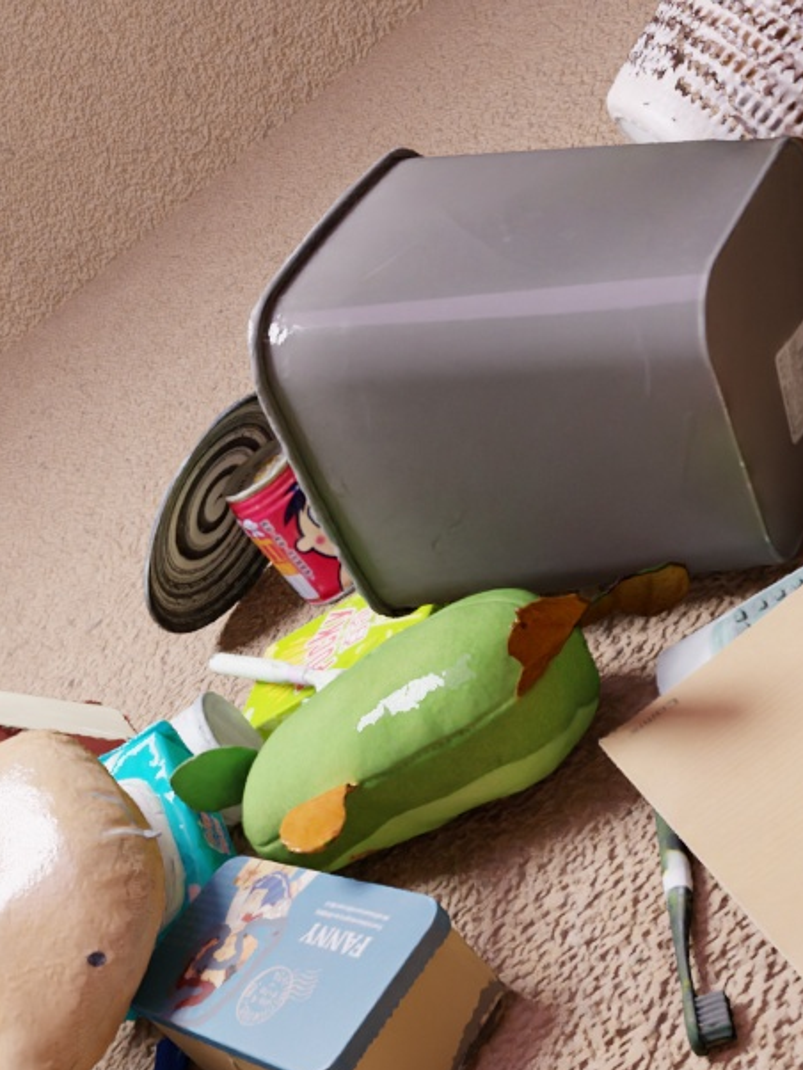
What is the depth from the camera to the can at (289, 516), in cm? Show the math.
Edge pixels: (248, 463), (325, 603)
True span parallel to the image plane ≈ 10.1 cm
Apparent span = √((325 - 248)² + (603 - 463)²) = 160 px
Focal length ≈ 1630 px
Distance = focal length · true span / apparent span = 1630 · 10.1 / 160 = 102.9 cm
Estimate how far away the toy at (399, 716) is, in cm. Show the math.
Edge pixels: (244, 837), (688, 581)
True span parallel to the image plane ≈ 23.0 cm
Apparent span = √((688 - 244)² + (837 - 581)²) = 513 px
Distance = focal length · true span / apparent span = 1630 · 23.0 / 513 = 73.1 cm
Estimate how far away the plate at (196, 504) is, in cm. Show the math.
Edge pixels: (222, 413), (208, 625)
True span parallel to the image plane ≈ 14.0 cm
Apparent span = √((222 - 208)² + (625 - 413)²) = 212 px
Distance = focal length · true span / apparent span = 1630 · 14.0 / 212 = 107.6 cm
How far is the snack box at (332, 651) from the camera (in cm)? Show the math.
Edge pixels: (258, 731), (431, 605)
True span parallel to the image plane ≈ 12.0 cm
Apparent span = √((431 - 258)² + (731 - 605)²) = 214 px
Distance = focal length · true span / apparent span = 1630 · 12.0 / 214 = 91.4 cm
